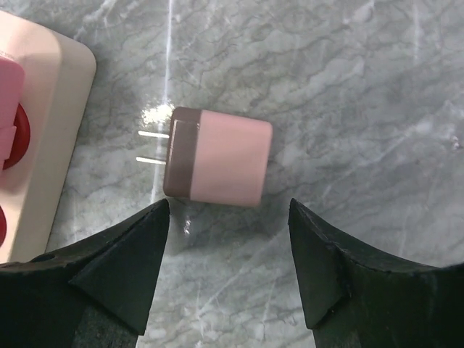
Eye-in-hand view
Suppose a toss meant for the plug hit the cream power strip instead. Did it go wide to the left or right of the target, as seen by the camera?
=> Left.
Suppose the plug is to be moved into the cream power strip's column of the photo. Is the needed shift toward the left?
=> Yes.
